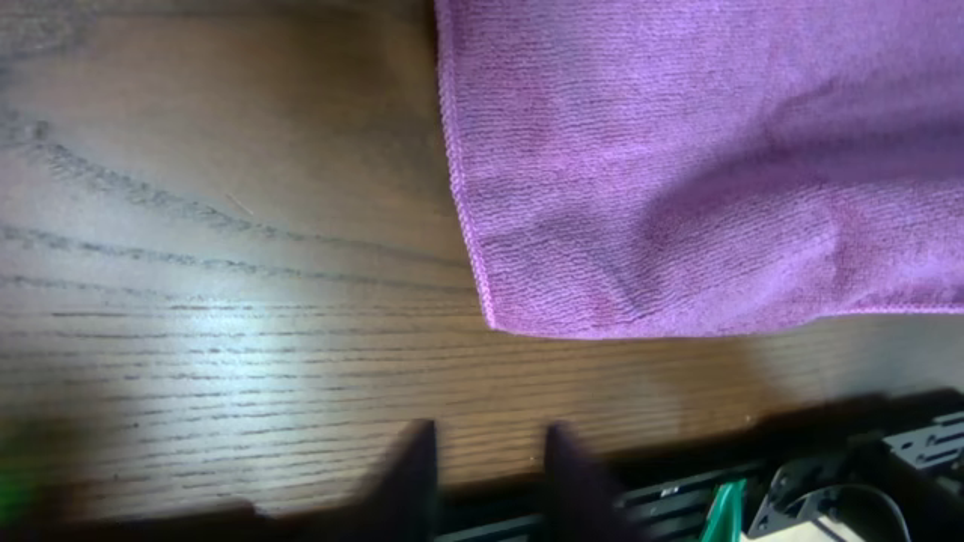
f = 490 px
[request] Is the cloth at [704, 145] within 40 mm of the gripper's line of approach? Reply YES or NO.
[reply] NO
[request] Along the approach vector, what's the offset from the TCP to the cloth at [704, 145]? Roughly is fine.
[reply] 14 cm
